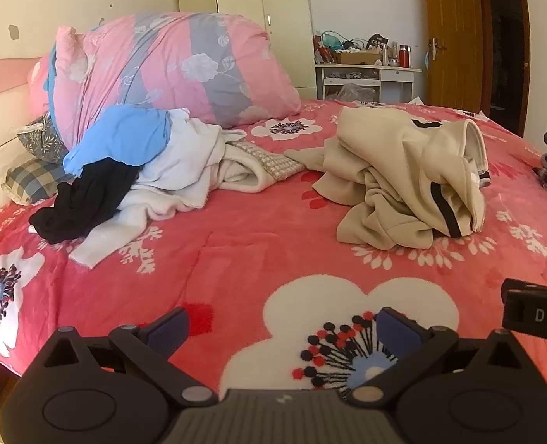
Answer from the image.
How far into the scene is the spot at <351, 84>, counting from the camera, in metres?
1.915

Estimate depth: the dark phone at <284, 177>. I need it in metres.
No dark phone in view

Could you estimate how much farther the spot at <305, 120> is from the camera than the spot at <147, 248>, in metres?
0.574

